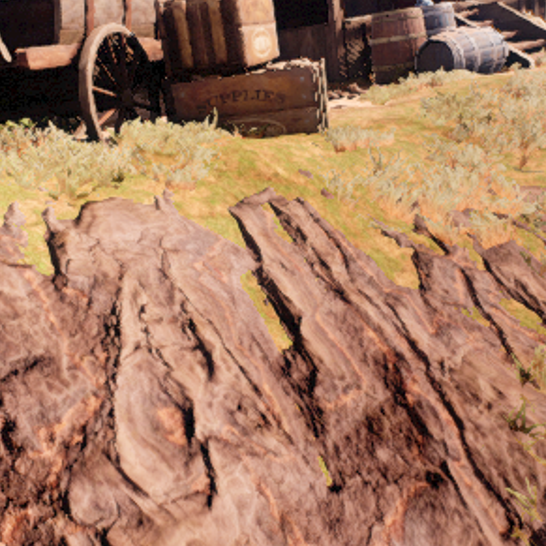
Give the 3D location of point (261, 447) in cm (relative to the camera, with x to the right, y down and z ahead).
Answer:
(-4, 55, 203)

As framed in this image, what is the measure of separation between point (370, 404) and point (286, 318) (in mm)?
456

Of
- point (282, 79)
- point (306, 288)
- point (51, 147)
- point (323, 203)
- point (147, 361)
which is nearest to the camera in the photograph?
point (147, 361)

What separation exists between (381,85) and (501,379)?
5718mm

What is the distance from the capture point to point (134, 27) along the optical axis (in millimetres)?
4954

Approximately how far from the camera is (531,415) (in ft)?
8.61

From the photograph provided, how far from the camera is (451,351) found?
2.74 metres

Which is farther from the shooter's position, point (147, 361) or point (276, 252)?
point (276, 252)

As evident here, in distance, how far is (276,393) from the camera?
2.20 m

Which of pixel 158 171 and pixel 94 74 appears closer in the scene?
pixel 158 171

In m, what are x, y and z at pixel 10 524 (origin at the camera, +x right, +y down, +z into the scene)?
(-0.69, 0.65, 1.63)

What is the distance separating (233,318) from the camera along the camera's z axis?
7.67ft

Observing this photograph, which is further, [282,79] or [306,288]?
[282,79]

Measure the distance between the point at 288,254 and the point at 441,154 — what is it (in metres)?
1.78

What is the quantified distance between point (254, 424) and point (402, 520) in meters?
0.60

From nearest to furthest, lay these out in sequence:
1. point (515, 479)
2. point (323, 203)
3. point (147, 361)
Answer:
point (147, 361) → point (515, 479) → point (323, 203)

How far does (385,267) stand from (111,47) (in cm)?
273

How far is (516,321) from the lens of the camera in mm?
2981

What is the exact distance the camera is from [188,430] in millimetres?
1959

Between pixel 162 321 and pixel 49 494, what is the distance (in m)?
0.68

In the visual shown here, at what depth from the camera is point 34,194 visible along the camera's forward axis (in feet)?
8.48

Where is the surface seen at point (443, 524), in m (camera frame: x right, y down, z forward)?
(0.57, 0.84, 2.22)

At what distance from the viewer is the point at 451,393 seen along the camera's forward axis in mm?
2587
